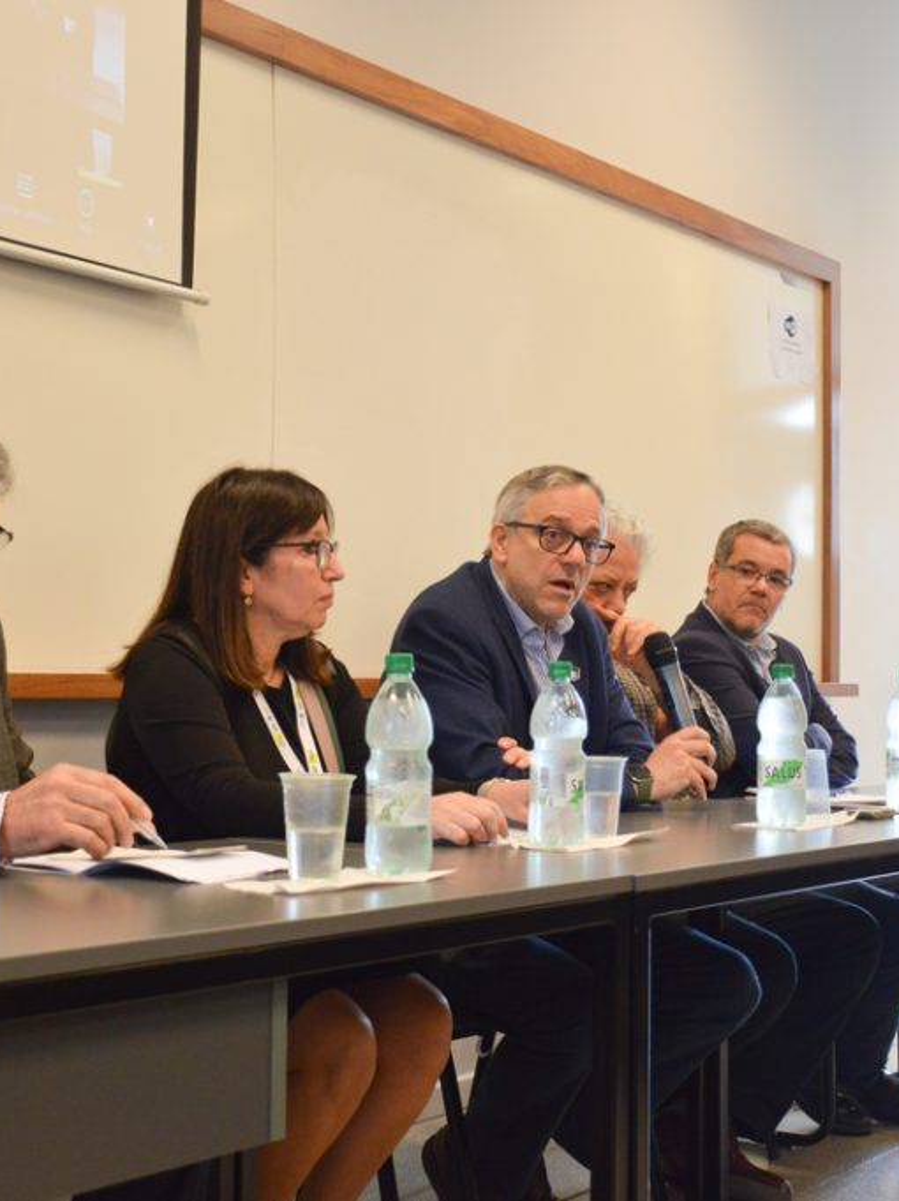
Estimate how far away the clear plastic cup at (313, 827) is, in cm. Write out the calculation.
Edge pixels: (317, 773), (317, 881)
Physical span ≈ 10.5 cm
Span in the image = 881 - 773 = 108 px
Focal length ≈ 1650 px
Distance from the camera = focal length * physical span / span in the image = 1650 * 10.5 / 108 = 160.4 cm
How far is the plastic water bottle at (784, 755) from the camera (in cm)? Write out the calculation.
Edge pixels: (781, 662), (781, 828)
Physical span ≈ 23.9 cm
Span in the image = 828 - 662 = 166 px
Distance from the camera = focal length * physical span / span in the image = 1650 * 23.9 / 166 = 237.6 cm
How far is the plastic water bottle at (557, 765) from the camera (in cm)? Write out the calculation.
Edge pixels: (561, 659), (555, 848)
Physical span ≈ 23.0 cm
Span in the image = sqrt((561 - 555)^2 + (848 - 659)^2) = 189 px
Distance from the camera = focal length * physical span / span in the image = 1650 * 23.0 / 189 = 200.8 cm
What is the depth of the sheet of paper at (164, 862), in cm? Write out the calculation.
Edge pixels: (8, 864), (286, 864)
Physical span ≈ 28.5 cm
Span in the image = 286 - 8 = 278 px
Distance from the camera = focal length * physical span / span in the image = 1650 * 28.5 / 278 = 169.2 cm
